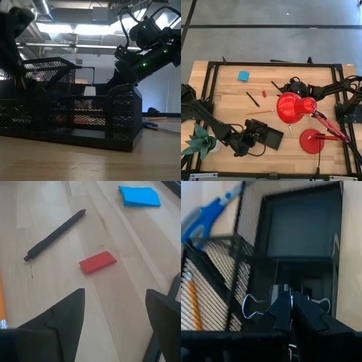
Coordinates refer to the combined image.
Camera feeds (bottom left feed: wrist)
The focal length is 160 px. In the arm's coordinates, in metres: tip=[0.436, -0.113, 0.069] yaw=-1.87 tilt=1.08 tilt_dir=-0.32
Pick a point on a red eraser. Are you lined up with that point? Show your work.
Red eraser: pixel (98, 262)
Spot straight below the gripper: (108, 339)
Offset right in the picture ≈ -0.013 m
Offset up in the picture ≈ 0.097 m
Picture right, in the arm's axes = (cos(yaw), sin(yaw)) = (cos(-1.87), sin(-1.87)) = (-0.295, -0.956)
Picture up, in the arm's axes = (-sin(yaw), cos(yaw)) = (0.956, -0.295)
Move = offset right * picture right + offset up * picture up = -0.013 * (-0.295, -0.956) + 0.097 * (0.956, -0.295) = (0.097, -0.016) m
Goal = tip + move = (0.436, -0.113) + (0.097, -0.016) = (0.533, -0.129) m
Length of the move = sqrt(0.097^2 + (-0.016)^2) = 0.098 m
Lined up (within 0.02 m)? 0.098 >= 0.02, so no
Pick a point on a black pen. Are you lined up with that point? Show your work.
Black pen: pixel (55, 234)
Spot straight below the gripper: (108, 339)
Offset right in the picture ≈ -0.080 m
Offset up in the picture ≈ 0.148 m
Picture right, in the arm's axes = (cos(yaw), sin(yaw)) = (cos(-1.87), sin(-1.87)) = (-0.295, -0.956)
Picture up, in the arm's axes = (-sin(yaw), cos(yaw)) = (0.956, -0.295)
Move = offset right * picture right + offset up * picture up = -0.080 * (-0.295, -0.956) + 0.148 * (0.956, -0.295) = (0.165, 0.033) m
Goal = tip + move = (0.436, -0.113) + (0.165, 0.033) = (0.601, -0.080) m
Length of the move = sqrt(0.165^2 + 0.033^2) = 0.168 m
Lined up (within 0.02 m)? 0.168 >= 0.02, so no
